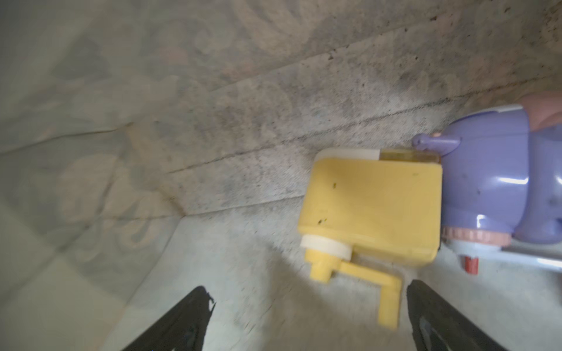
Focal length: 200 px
**What two moves in the plane at right angles to the fingers would put the TCP in line with the lilac sharpener @ (492, 182)? (Unit: centimetres) Just the number. Count left and down as positive.**
(-11.2, -3.6)

**Is the bag @ (243, 106) inside 30 centimeters of the manipulator's finger tips?**
Yes.

**how far ahead of the gripper tips is the lilac sharpener @ (492, 182) along its axis
(Unit: centimetres) Just the number.**
3.8

